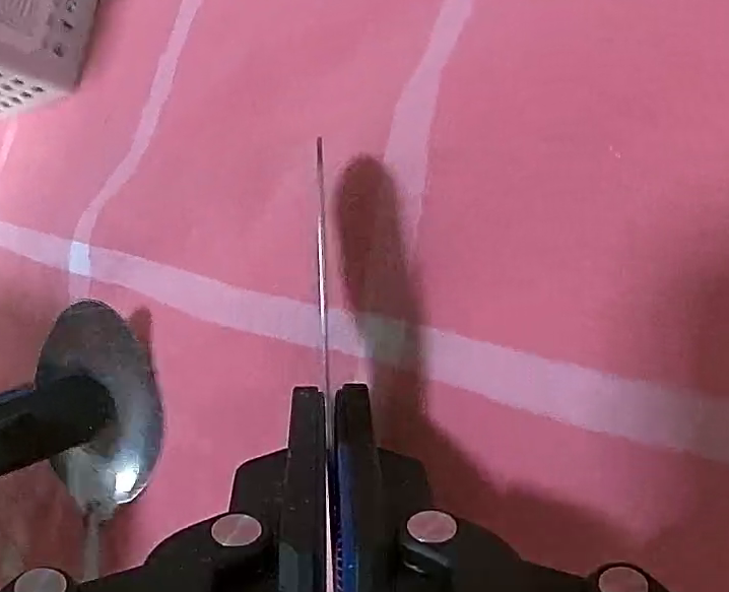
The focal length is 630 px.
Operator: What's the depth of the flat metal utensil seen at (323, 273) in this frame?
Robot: ~4.7in
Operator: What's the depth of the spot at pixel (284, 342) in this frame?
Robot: ~4.9in
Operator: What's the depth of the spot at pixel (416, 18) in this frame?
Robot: ~4.7in
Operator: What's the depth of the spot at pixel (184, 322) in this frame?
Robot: ~5.5in
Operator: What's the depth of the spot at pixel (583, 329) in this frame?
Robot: ~3.7in
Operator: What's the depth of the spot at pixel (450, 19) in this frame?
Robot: ~4.5in
